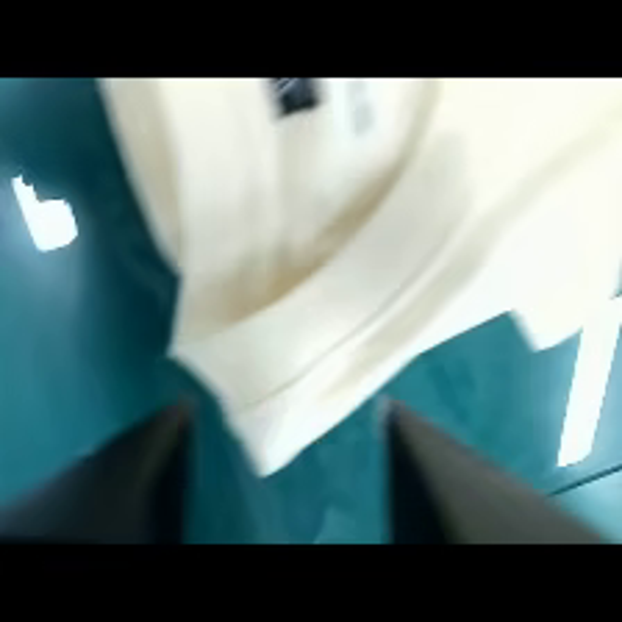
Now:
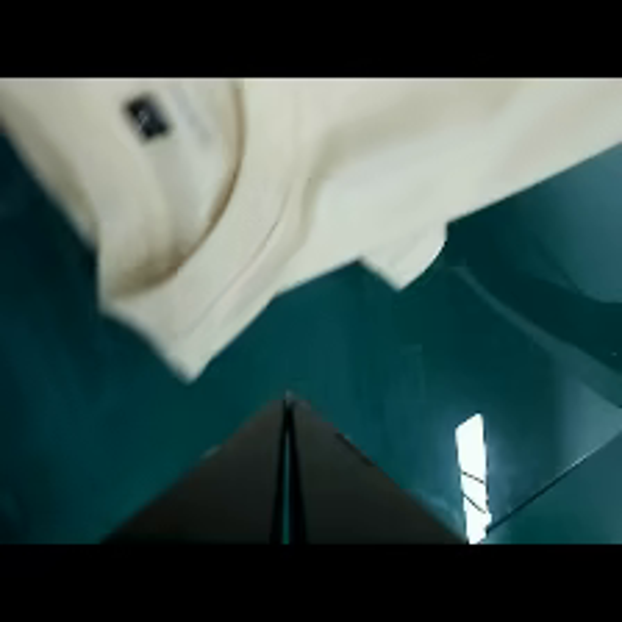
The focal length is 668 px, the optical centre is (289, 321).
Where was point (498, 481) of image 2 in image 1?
out of view
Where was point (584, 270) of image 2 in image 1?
out of view
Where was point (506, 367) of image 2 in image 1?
out of view
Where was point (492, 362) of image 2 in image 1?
out of view
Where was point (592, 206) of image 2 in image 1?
out of view
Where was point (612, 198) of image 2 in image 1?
out of view
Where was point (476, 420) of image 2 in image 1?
out of view
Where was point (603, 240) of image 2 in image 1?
out of view
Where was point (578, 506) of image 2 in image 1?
out of view
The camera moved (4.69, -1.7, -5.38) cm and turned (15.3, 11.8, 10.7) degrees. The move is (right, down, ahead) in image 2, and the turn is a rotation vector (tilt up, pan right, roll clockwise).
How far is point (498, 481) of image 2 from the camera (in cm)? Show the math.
Same point in image 1: out of view, so can't triangulate
Depth by eye ≈ 46.4 cm
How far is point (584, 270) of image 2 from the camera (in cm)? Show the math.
Same point in image 1: out of view, so can't triangulate
Depth by eye ≈ 47.7 cm
